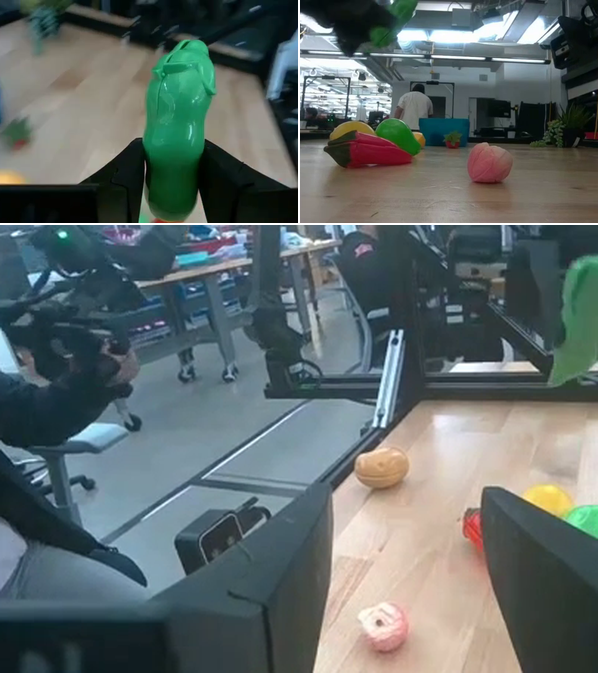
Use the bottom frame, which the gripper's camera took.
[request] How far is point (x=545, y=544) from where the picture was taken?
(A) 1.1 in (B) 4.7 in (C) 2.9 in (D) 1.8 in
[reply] C
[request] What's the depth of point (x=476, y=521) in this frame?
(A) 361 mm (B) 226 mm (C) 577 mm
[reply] A
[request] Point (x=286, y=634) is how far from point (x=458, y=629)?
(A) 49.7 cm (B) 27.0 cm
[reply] B
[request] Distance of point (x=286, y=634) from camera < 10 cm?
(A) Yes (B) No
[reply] A
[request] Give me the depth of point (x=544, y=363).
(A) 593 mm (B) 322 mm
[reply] A
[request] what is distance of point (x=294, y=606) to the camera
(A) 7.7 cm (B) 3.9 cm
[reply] A
